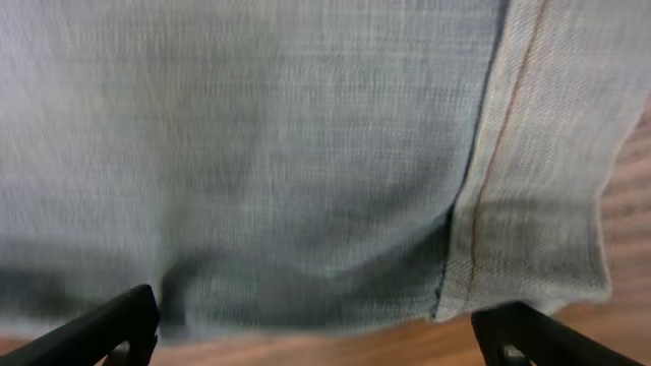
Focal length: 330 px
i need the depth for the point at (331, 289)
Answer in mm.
101 mm
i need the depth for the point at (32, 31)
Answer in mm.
76 mm
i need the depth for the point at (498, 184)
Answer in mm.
84 mm
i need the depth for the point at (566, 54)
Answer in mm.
71 mm
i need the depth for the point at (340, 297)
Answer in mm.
101 mm
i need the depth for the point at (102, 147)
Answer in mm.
88 mm
